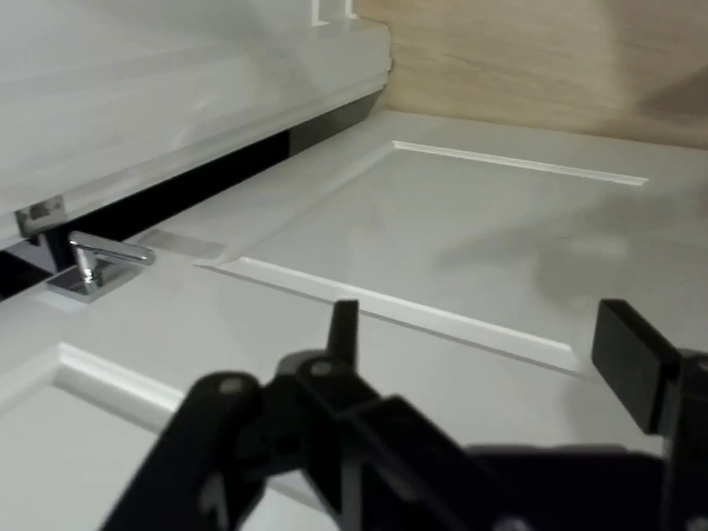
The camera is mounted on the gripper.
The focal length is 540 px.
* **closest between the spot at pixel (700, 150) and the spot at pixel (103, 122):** The spot at pixel (103, 122)
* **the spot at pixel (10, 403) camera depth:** 50.7 centimetres
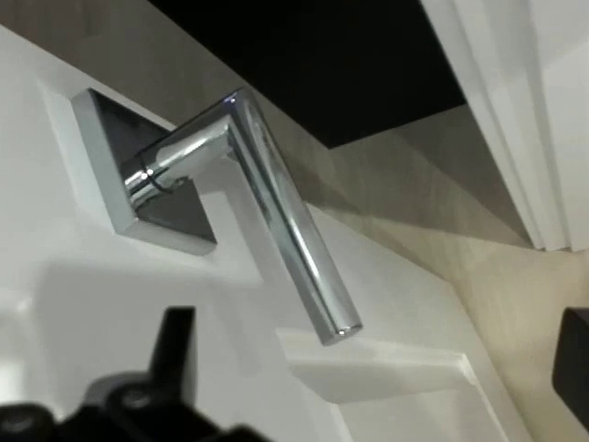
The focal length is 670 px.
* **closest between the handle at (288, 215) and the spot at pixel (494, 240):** The handle at (288, 215)
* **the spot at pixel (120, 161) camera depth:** 28.3 centimetres
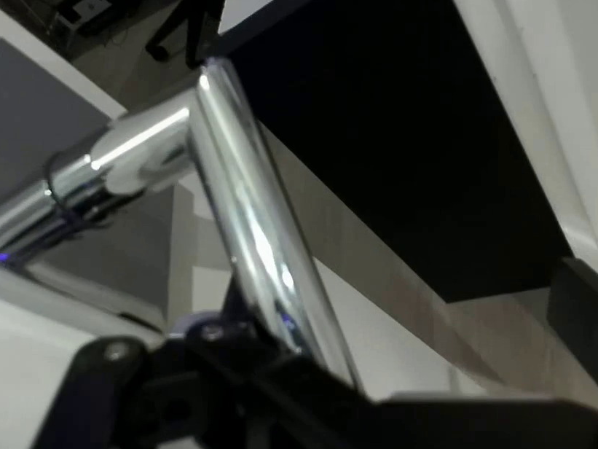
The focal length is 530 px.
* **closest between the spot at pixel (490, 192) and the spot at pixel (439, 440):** The spot at pixel (439, 440)
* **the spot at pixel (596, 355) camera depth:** 13.4 centimetres
